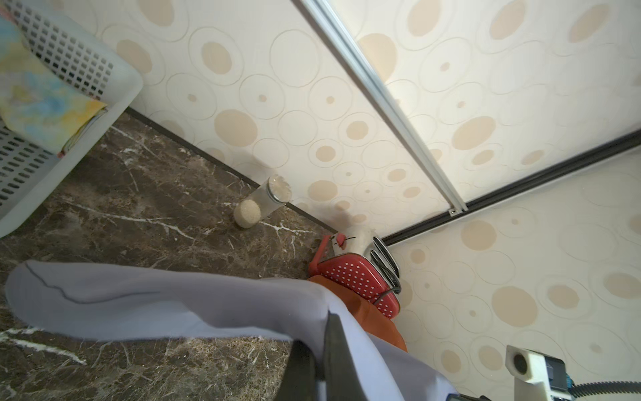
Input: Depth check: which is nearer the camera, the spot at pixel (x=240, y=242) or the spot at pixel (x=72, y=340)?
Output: The spot at pixel (x=72, y=340).
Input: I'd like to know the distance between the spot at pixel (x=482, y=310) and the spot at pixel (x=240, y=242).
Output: 760 mm.
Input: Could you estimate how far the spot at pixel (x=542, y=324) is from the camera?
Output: 609 mm.
